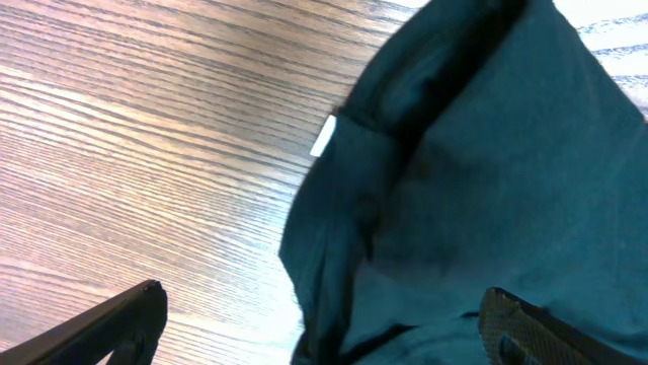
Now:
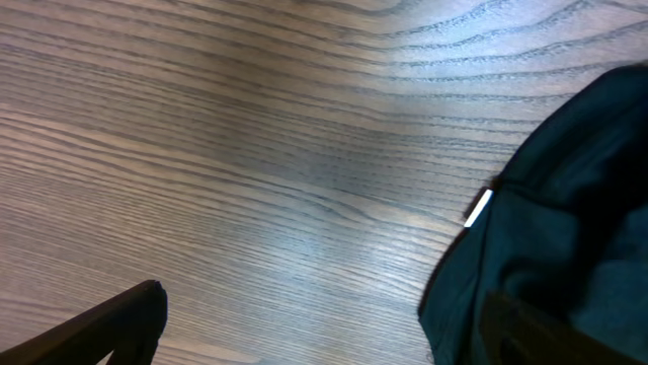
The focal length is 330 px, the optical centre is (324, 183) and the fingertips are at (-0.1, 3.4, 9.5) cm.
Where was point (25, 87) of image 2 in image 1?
[47, 57]
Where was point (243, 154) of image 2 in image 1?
[263, 131]
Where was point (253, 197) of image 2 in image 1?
[272, 176]
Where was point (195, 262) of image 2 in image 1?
[210, 239]
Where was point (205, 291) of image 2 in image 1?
[218, 269]
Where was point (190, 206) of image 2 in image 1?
[208, 183]
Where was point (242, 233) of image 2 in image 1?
[259, 213]
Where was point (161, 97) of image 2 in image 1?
[183, 70]
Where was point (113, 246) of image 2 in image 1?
[130, 221]
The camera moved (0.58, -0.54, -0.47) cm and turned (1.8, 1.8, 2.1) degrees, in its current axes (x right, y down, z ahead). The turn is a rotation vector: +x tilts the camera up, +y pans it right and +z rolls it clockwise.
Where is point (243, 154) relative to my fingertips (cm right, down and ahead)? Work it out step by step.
Same point in image 1: (263, 131)
Lens distortion: small
Corrected for the turn = (263, 131) rotated by (-1.8, -1.8, -2.1) degrees = (251, 144)
Parallax in y = 144 - 154 = -10 px
Pixels from centre = 144 - 183 = -39 px
Depth = (focal length · move down - pixels from centre · move ahead) / parallax = (330 · (-0.54) - (-39) · (-0.47)) / (-10) = (-178.2 - 18.33) / (-10) = -196.53 / (-10) = 19.7 cm
Right of the camera = (x - centre x) · depth / focal length = (243 - 324) · 19.7 / 330 = -4.8 cm
Down from the camera = (y - centre y) · depth / focal length = (154 - 183) · 19.7 / 330 = -1.7 cm
From the fingertips = (right, down, depth) - fingertips = (-4.8, -1.7, 19.7) - (-0.1, 3.4, 9.5) = (-4.7, -5.1, 10.2) cm
If I closed now, would that point be between the fingertips? no
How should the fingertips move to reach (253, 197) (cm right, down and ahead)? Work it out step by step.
Same point in image 1: (272, 176)
Lens distortion: small
Corrected for the turn = (272, 176) rotated by (-1.8, -1.8, -2.1) degrees = (261, 188)
Parallax in y = 188 - 197 = -9 px, too small to triangulate
Depth ≈ 20.7 cm
Right of the camera = (x - centre x) · depth / focal length = (253 - 324) · 20.7 / 330 = -4.5 cm
Down from the camera = (y - centre y) · depth / focal length = (197 - 183) · 20.7 / 330 = 0.9 cm
From the fingertips = (right, down, depth) - fingertips = (-4.5, 0.9, 20.7) - (-0.1, 3.4, 9.5) = (-4.4, -2.5, 11.2) cm
If I closed now, would that point be between the fingertips? no
